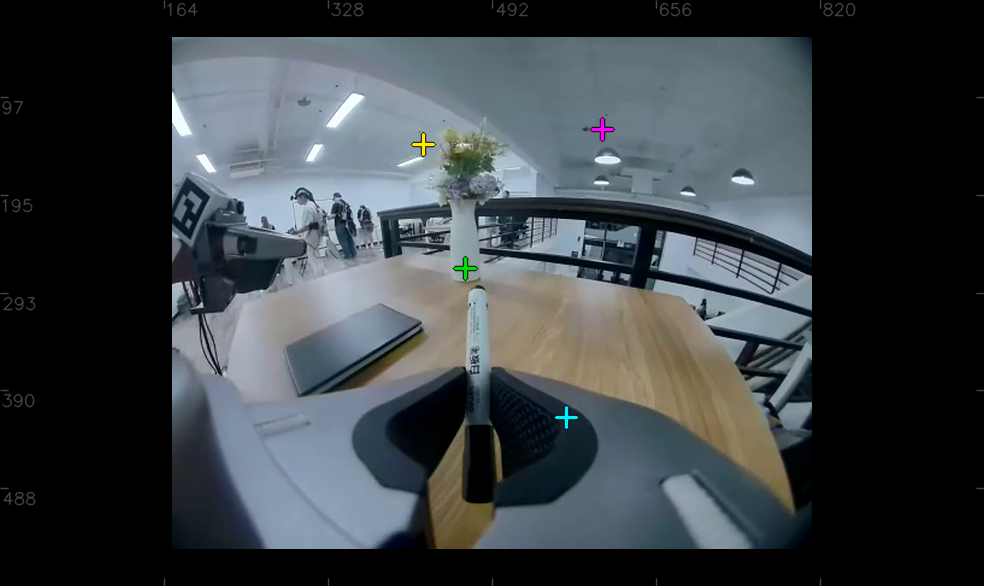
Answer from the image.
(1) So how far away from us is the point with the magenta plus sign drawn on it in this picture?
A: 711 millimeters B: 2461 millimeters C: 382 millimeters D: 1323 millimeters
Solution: B
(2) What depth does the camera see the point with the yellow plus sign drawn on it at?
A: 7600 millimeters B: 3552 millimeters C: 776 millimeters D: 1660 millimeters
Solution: B
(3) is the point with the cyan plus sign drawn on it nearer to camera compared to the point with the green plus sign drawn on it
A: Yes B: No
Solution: A
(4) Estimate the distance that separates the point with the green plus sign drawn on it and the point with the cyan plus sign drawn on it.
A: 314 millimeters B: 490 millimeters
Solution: B
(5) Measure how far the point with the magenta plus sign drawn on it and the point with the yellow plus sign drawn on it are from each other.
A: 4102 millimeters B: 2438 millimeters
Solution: A
